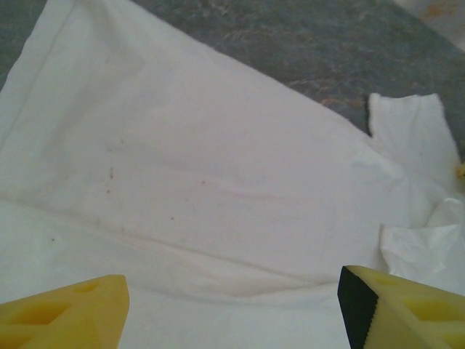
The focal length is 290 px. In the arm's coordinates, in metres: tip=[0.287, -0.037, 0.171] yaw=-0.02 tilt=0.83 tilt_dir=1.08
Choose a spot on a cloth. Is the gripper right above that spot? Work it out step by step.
Cloth: pixel (160, 165)
Going straight down, the gripper lands at: (147, 264)
Error right in the image ≈ 0.006 m
Error up in the image ≈ 0.086 m
Image right, in the arm's axes = (cos(yaw), sin(yaw)) = (cos(-0.02), sin(-0.02)) = (1.000, -0.020)
Image up, in the arm's axes = (-sin(yaw), cos(yaw)) = (0.020, 1.000)
Move = error right × image right + error up × image up = 0.006 × (1.000, -0.020) + 0.086 × (0.020, 1.000) = (0.008, 0.086) m
Goal = tip + move = (0.287, -0.037) + (0.008, 0.086) = (0.295, 0.049) m
Length of the move = √(0.008² + 0.086²) = 0.086 m
Lined up (within 0.02 m)? 0.086 ≥ 0.02, so no
